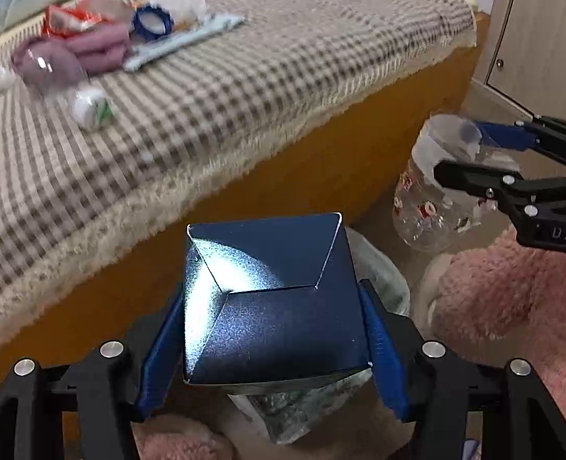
Estimate the distance from the camera to point (x=406, y=278). Tell me briefly.
=> Roughly 24.3 in from the viewpoint.
At what distance from the camera does point (x=32, y=289) appear? Answer in a sentence.
=> I'd say 7.1 in.
distance from camera to point (x=144, y=263)? Answer in a sentence.
=> It's roughly 9.8 in from the lens.
Measured from the camera, is point (x=524, y=183) farther than point (x=389, y=145)? True or false?
=> false
Is it the case that point (x=335, y=407) is closer to the camera than point (x=165, y=239)? True or false?
=> false
Could you tell me how far apart point (x=165, y=239) and point (x=335, y=407) really are? Tell me briefly.
=> Estimated: 11.0 in.
